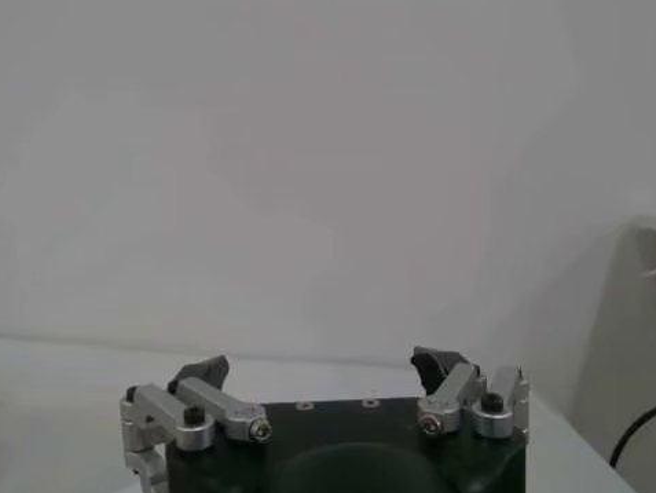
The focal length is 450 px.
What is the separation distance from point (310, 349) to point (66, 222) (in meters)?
0.349

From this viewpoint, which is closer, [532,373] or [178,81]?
[178,81]

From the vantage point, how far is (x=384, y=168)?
542mm

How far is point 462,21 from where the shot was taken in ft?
1.674

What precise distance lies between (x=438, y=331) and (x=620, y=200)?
0.259 metres

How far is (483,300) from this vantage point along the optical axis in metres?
0.572

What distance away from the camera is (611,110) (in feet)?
1.734

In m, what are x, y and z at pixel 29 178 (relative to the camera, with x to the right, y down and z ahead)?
(-0.373, -0.085, 0.540)

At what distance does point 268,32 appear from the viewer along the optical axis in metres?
0.514

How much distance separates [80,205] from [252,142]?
23.2cm

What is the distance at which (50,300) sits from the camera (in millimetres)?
568

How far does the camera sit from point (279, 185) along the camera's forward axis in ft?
1.793

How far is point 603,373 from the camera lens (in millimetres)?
581

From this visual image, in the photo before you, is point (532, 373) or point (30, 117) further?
point (532, 373)

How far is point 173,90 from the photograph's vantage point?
1.725 feet

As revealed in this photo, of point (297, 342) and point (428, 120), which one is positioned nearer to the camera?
point (428, 120)

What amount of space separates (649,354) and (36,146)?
789 mm

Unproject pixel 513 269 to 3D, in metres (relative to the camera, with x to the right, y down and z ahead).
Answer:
(0.224, 0.028, 0.564)

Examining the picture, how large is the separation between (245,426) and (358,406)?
42 millimetres

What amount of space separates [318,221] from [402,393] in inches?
8.78

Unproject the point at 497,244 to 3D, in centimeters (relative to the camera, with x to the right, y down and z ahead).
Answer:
(20.2, -0.2, 55.9)
